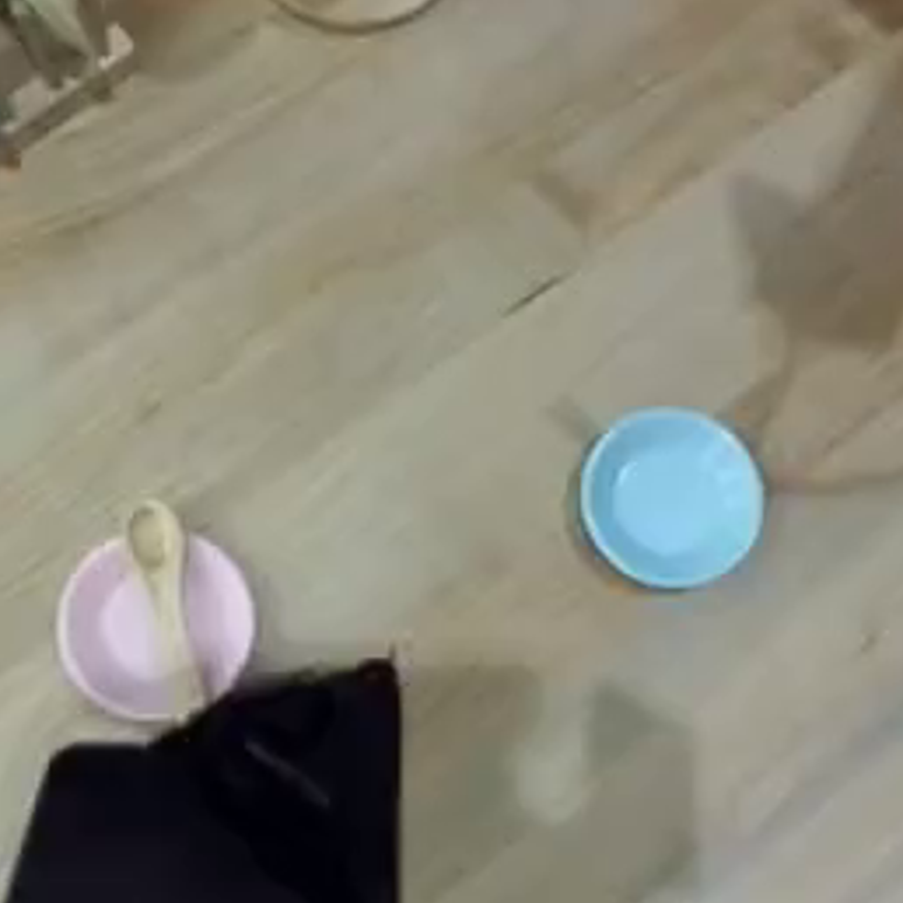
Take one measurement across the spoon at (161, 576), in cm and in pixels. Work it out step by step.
Real size: about 7.7 cm
Edges: (150, 501), (177, 684)
Size in the image = sqrt((177 - 150)^2 + (684 - 501)^2) = 185 px
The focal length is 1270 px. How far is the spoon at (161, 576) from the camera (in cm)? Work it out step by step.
Distance from the camera = focal length * real size / size in the image = 1270 * 7.7 / 185 = 52.9 cm
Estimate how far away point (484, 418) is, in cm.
55.6
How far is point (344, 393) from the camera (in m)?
0.55
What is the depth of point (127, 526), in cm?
52.8
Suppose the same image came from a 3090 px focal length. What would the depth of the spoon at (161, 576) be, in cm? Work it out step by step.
Distance from the camera = focal length * real size / size in the image = 3090 * 7.7 / 185 = 128.6 cm
